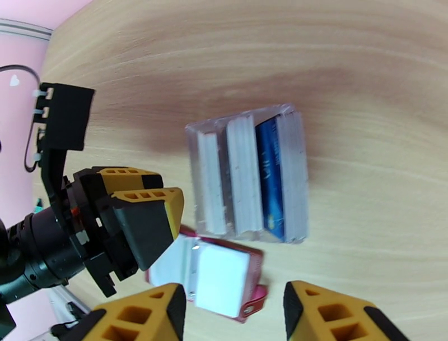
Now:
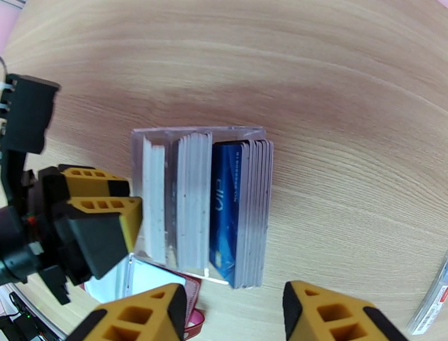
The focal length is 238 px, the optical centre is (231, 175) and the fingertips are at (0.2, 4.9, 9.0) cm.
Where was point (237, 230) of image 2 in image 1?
[282, 187]
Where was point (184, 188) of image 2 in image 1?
[235, 162]
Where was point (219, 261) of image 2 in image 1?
[271, 223]
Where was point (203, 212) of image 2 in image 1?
[253, 179]
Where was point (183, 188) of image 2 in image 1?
[234, 162]
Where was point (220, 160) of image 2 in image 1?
[262, 135]
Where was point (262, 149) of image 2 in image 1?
[294, 117]
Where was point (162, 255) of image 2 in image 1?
[222, 225]
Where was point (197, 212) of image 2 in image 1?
[249, 180]
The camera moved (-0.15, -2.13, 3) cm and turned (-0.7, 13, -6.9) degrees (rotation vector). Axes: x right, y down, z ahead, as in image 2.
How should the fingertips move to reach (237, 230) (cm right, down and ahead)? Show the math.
Same point in image 1: (282, 187)
Lens distortion: small
With the camera's turn undone = (282, 187) rotated by (0.7, -13, 6.9) degrees = (226, 187)
Shift in y = 187 − 230 = -43 px
Pixels from centre = 187 − 175 = 12 px
Depth = (focal length × move down − pixels from centre × move ahead) ÷ shift = (238 × (-2.13) − 12 × 3) ÷ (-43) = (-506.94 − 36) ÷ (-43) = -542.94 ÷ (-43) = 12.6 cm
Right of the camera = (x − centre x) × depth ÷ focal length = (237 − 231) × 12.6 ÷ 238 = 0.3 cm
Down from the camera = (y − centre y) × depth ÷ focal length = (230 − 175) × 12.6 ÷ 238 = 2.9 cm
Offset = (right, down, depth) − fingertips = (0.3, 2.9, 12.6) − (0.2, 4.9, 9.0) = (0.1, -2.0, 3.6) cm
If I closed now, would that point be between the fingertips? no
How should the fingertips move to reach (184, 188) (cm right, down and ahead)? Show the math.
Same point in image 1: (235, 162)
Lens distortion: small
With the camera's turn undone = (235, 162) rotated by (0.7, -13, 6.9) degrees = (182, 156)
Shift in y = 156 − 188 = -32 px
Pixels from centre = 156 − 175 = -19 px
Depth = (focal length × move down − pixels from centre × move ahead) ÷ shift = (238 × (-2.13) − (-19) × 3) ÷ (-32) = (-506.94 − (-57)) ÷ (-32) = -449.94 ÷ (-32) = 14.1 cm
Right of the camera = (x − centre x) × depth ÷ focal length = (184 − 231) × 14.1 ÷ 238 = -2.8 cm
Down from the camera = (y − centre y) × depth ÷ focal length = (188 − 175) × 14.1 ÷ 238 = 0.8 cm
Offset = (right, down, depth) − fingertips = (-2.8, 0.8, 14.1) − (0.2, 4.9, 9.0) = (-3.0, -4.1, 5.1) cm
If I closed now, would that point be between the fingertips? no
